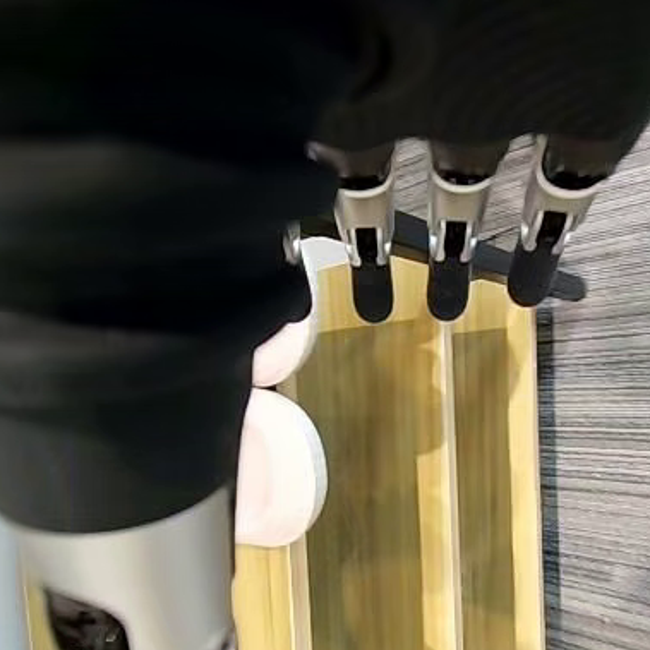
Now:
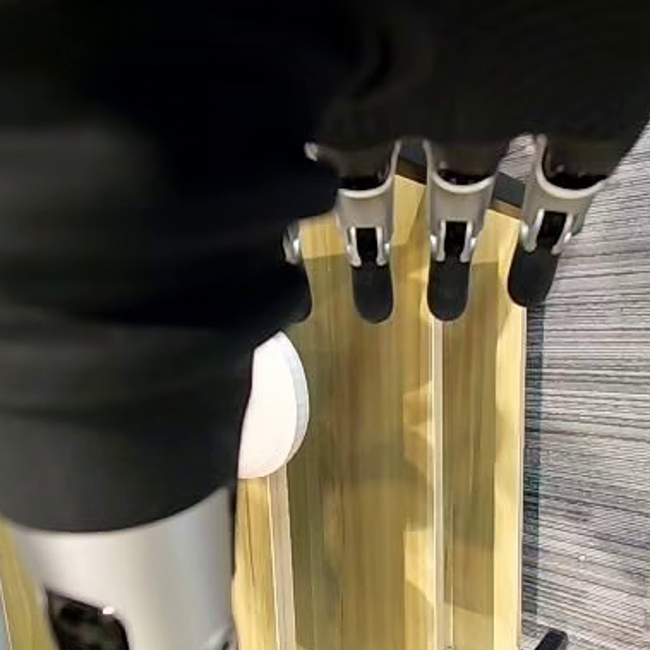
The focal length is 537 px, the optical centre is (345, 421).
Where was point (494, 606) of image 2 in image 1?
out of view
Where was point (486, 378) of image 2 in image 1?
[499, 438]
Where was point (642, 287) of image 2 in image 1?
[648, 347]
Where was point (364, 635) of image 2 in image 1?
out of view
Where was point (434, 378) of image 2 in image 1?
[447, 436]
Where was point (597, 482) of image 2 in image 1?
[618, 541]
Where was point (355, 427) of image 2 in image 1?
[372, 489]
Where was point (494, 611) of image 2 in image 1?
out of view
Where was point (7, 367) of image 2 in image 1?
on the gripper
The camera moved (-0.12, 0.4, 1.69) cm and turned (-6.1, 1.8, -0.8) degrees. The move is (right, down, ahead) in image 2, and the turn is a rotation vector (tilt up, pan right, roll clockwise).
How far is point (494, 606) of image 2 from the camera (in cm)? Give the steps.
Match in image 1: out of view, so can't triangulate
Estimated depth ≈ 63.9 cm
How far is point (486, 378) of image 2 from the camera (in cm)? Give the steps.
Match in image 1: (499, 438)
Lens distortion: small
With the camera's turn undone = (499, 438) rotated by (6.1, -1.8, 0.8) degrees = (481, 383)
Parallax in x = 481 - 486 = -5 px, too small to triangulate
Estimated depth ≈ 60.0 cm
